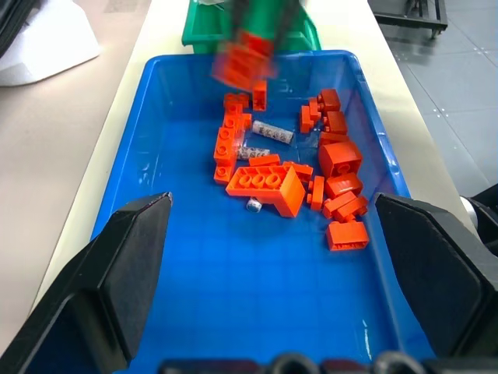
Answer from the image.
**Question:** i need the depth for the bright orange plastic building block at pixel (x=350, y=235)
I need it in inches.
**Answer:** 9.7 in

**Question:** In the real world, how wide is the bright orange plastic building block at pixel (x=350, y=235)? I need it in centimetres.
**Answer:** 2.2 cm

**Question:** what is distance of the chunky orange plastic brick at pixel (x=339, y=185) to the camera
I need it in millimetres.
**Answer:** 268 mm

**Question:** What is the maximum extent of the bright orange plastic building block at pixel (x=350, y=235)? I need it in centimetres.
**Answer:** 3.2 cm

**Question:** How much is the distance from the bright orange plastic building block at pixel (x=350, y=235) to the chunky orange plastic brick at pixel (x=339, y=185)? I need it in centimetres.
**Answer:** 4.6 cm

